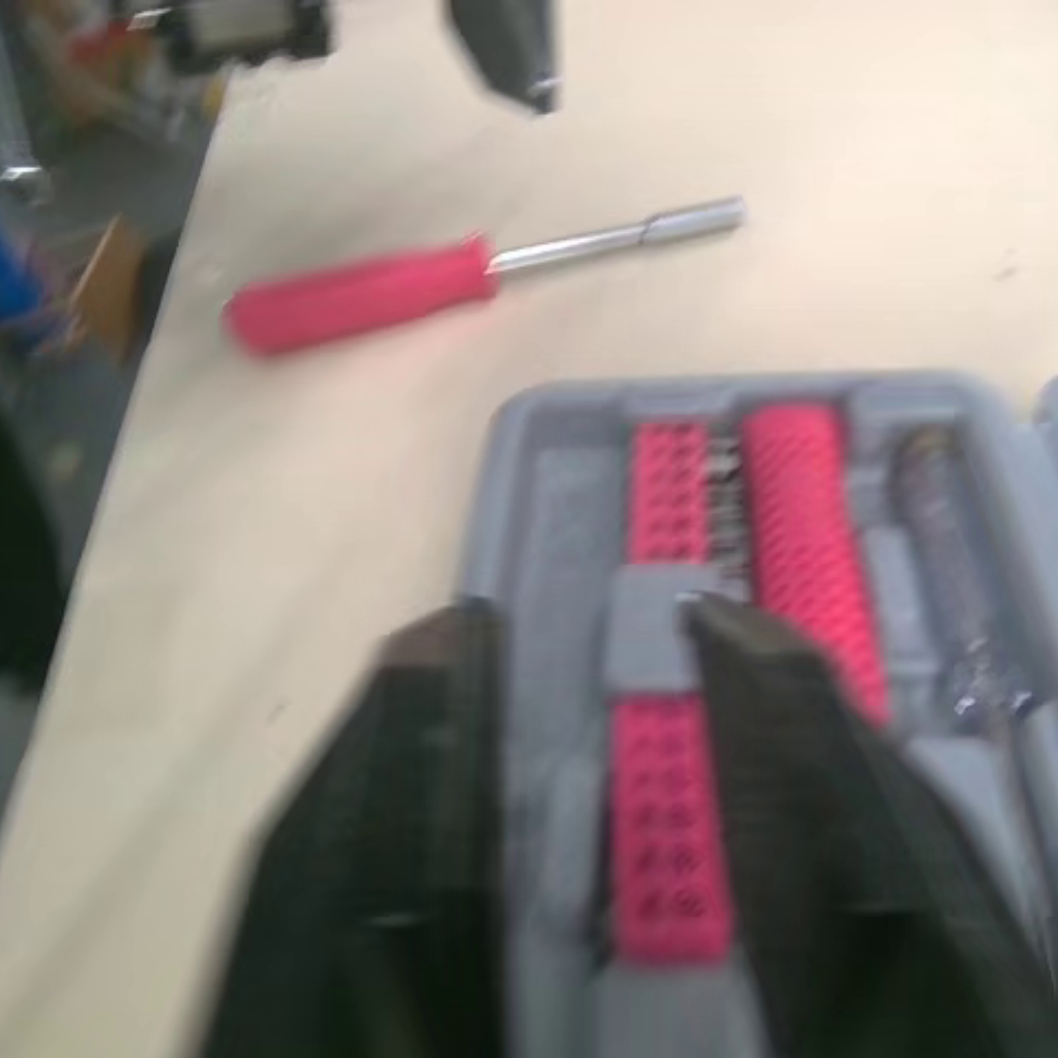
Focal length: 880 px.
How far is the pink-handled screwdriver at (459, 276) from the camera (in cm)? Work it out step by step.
True size: about 16.3 cm
Edge pixels: (231, 327), (743, 213)
Apparent size = sqrt((743 - 231)^2 + (327 - 213)^2) = 525 px
Depth = focal length * true size / apparent size = 880 * 16.3 / 525 = 27.3 cm
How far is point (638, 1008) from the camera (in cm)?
12.3
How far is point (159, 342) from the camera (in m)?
0.290
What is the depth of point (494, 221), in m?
0.304
